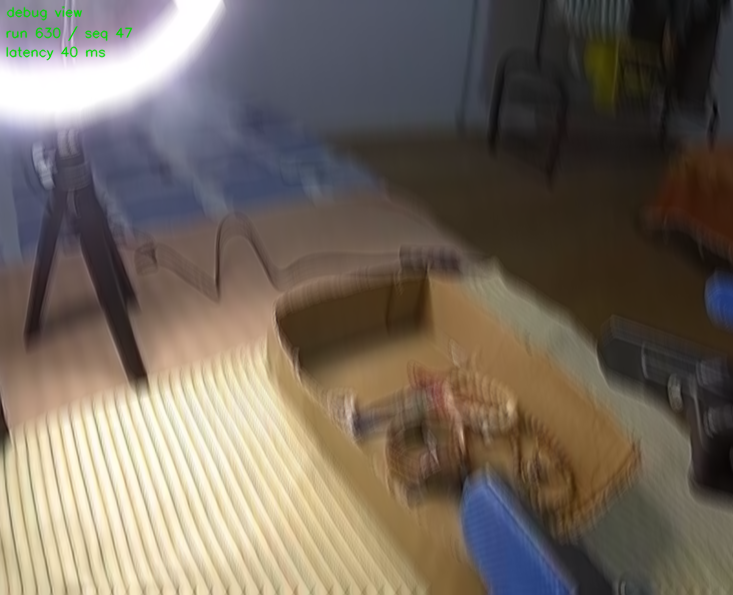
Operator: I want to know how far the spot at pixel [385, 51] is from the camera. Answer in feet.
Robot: It's 6.4 ft away.
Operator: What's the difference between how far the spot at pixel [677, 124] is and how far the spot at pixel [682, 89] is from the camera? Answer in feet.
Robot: Estimated 2.3 ft.
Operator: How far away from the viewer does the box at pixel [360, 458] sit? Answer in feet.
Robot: Roughly 1.1 ft from the viewpoint.
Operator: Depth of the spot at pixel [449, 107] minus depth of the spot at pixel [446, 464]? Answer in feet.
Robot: Depth difference is 6.1 ft.
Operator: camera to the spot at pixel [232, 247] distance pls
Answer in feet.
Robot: Around 2.1 ft.
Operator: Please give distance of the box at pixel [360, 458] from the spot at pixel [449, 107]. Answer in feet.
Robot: Roughly 6.9 ft in a straight line.
